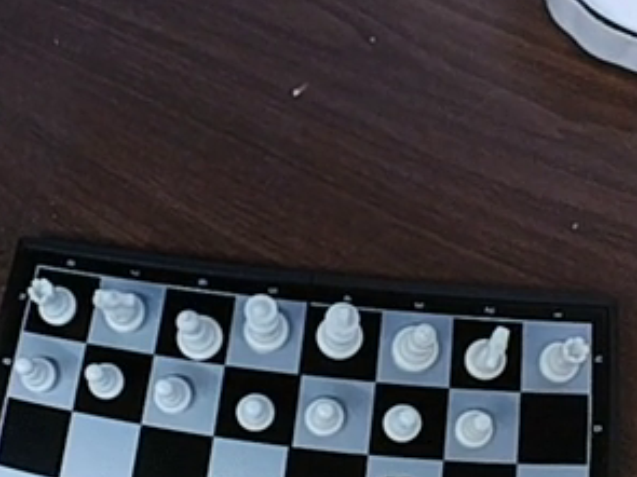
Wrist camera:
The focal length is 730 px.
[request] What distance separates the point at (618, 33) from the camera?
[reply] roughly 34.5 centimeters
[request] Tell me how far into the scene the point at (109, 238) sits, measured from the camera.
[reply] roughly 35.1 centimeters
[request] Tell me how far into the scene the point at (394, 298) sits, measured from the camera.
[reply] roughly 32.4 centimeters
